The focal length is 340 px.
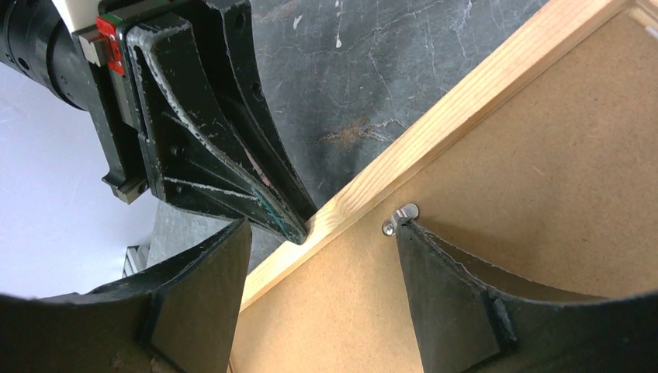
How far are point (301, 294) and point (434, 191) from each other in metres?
0.107

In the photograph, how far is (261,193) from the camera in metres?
0.167

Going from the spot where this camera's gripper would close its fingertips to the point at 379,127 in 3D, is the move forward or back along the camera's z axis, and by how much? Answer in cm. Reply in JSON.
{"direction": "forward", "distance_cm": 2.8}

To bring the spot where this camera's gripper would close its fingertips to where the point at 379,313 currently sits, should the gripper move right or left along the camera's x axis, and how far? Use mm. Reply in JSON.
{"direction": "right", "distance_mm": 27}

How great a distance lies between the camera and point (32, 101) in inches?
14.74

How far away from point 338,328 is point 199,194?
106 millimetres

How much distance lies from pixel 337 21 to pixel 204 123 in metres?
0.110

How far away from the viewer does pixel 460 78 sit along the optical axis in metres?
0.146

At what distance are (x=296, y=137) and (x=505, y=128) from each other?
0.435ft

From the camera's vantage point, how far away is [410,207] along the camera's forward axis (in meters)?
0.155

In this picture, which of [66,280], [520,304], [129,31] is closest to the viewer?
[520,304]

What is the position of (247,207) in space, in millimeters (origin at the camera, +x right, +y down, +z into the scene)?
(-43, 10, 181)

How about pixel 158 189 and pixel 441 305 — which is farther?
pixel 158 189

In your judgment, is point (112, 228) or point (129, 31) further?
point (112, 228)

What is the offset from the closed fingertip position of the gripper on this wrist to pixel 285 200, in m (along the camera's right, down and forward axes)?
(-0.020, -0.010, 0.027)

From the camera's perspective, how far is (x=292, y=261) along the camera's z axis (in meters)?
0.199

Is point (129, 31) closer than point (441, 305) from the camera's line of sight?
No

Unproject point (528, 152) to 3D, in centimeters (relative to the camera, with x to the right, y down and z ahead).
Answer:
(7.6, -1.3, 12.6)

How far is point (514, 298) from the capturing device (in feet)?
0.203

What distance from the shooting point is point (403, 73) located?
167 millimetres

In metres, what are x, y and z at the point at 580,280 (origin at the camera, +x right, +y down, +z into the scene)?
(0.087, 0.032, 0.114)

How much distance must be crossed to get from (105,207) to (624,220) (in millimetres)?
564

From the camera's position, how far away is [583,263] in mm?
114

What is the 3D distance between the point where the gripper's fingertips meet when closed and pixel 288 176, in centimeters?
4.1

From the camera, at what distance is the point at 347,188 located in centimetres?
16.7

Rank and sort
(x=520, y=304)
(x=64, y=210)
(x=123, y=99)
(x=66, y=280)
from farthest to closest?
(x=66, y=280) > (x=64, y=210) > (x=123, y=99) > (x=520, y=304)

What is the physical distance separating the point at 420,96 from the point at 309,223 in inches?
3.46
